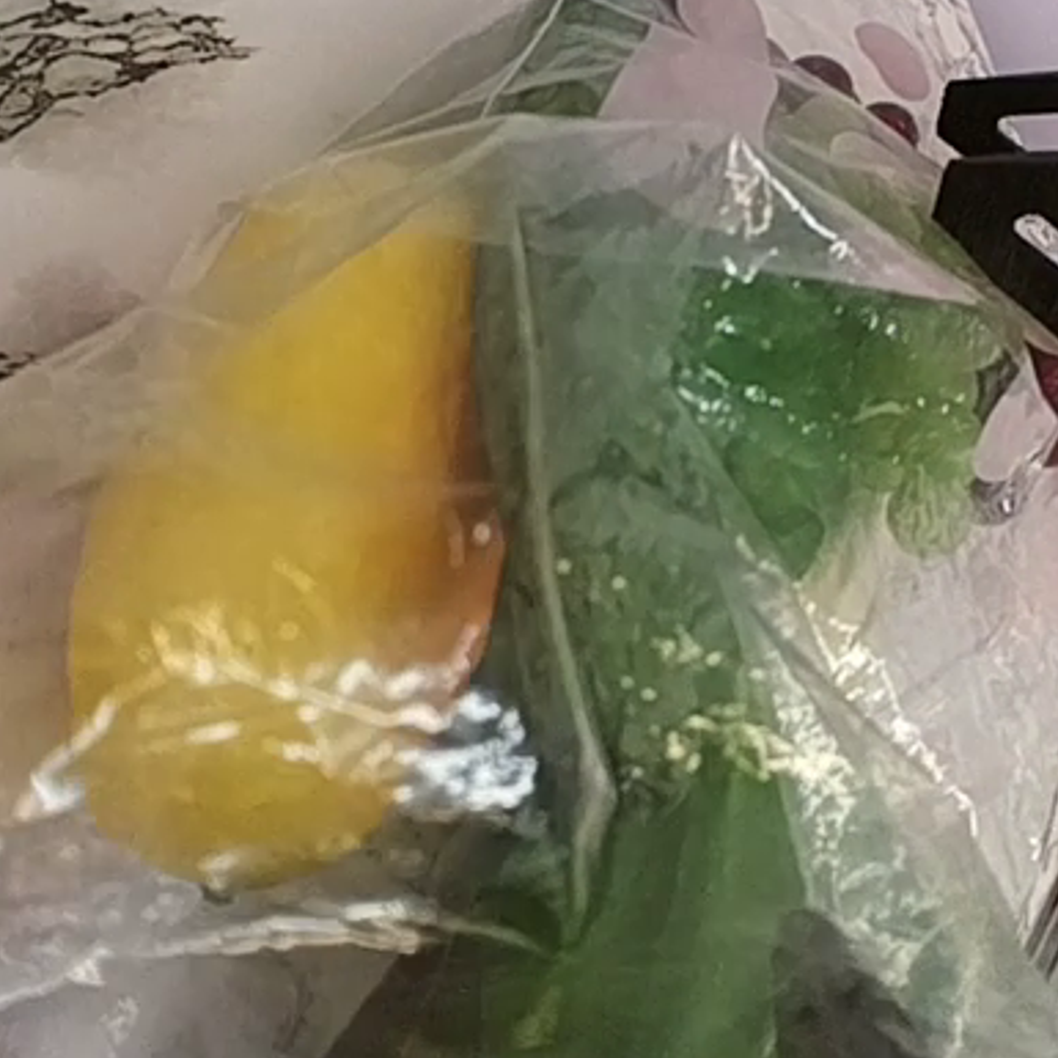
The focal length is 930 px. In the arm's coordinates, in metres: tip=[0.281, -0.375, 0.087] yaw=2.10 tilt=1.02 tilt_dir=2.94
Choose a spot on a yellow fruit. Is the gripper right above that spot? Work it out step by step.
Yellow fruit: pixel (281, 611)
Spot straight below the gripper: (303, 867)
Offset right in the image ≈ -0.031 m
Offset up in the image ≈ 0.038 m
Image right, in the arm's axes = (cos(yaw), sin(yaw)) = (cos(2.10), sin(2.10)) = (-0.505, 0.863)
Image up, in the arm's axes = (-sin(yaw), cos(yaw)) = (-0.863, -0.505)
Move = offset right * image right + offset up * image up = -0.031 * (-0.505, 0.863) + 0.038 * (-0.863, -0.505) = (-0.017, -0.046) m
Goal = tip + move = (0.281, -0.375) + (-0.017, -0.046) = (0.264, -0.421) m
Length of the move = sqrt((-0.017)^2 + (-0.046)^2) = 0.049 m
Lined up (within 0.02 m)? 0.049 >= 0.02, so no
